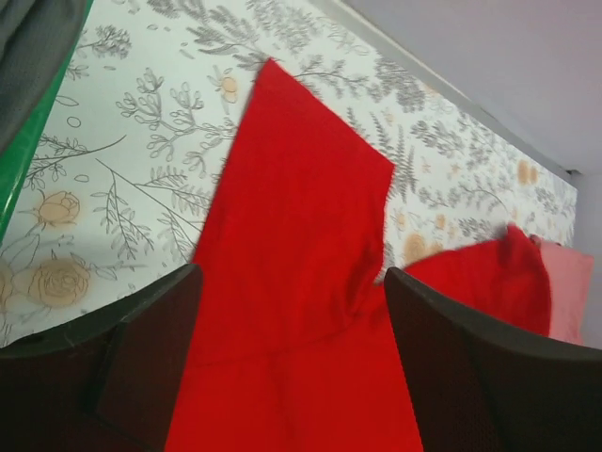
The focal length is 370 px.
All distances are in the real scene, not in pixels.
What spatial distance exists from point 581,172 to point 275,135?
0.727 metres

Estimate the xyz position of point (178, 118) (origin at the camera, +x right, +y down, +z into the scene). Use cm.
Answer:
(-7.3, -7.0, 23.3)

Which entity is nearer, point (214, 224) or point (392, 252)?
point (214, 224)

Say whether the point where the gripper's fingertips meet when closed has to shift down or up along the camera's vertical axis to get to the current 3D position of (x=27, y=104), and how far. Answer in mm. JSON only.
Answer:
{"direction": "up", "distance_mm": 63}

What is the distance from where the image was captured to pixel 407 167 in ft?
1.238

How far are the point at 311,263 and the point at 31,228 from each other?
0.618 ft

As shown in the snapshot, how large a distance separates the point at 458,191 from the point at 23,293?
1.400ft

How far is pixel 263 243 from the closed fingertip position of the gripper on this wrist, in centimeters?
12.5

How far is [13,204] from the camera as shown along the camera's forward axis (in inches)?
5.76

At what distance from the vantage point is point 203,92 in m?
0.242

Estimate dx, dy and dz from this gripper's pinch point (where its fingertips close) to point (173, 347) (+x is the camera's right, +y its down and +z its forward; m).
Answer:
(-0.037, 0.020, -0.032)

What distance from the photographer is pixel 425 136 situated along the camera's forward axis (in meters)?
0.395

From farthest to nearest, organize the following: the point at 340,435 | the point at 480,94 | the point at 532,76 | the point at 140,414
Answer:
the point at 480,94 > the point at 532,76 > the point at 340,435 > the point at 140,414

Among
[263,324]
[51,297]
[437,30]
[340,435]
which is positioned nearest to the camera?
[51,297]

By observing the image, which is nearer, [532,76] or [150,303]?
[150,303]

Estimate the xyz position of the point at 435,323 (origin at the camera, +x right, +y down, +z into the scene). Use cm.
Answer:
(3.7, 2.4, 9.5)

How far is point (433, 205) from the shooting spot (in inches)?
16.02

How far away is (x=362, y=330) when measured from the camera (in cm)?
33.3

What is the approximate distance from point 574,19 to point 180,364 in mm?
419

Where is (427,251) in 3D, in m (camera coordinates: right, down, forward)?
(0.146, 0.024, 0.403)

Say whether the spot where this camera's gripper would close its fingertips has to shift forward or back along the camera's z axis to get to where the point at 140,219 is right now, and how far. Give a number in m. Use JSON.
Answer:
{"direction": "forward", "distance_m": 0.071}

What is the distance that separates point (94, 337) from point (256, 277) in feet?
0.635

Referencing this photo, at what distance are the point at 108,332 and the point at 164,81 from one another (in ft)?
0.624

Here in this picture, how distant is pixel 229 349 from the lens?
10.10 inches

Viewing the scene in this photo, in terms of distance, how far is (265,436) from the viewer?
0.277 meters

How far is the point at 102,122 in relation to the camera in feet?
0.677

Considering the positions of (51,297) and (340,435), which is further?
(340,435)
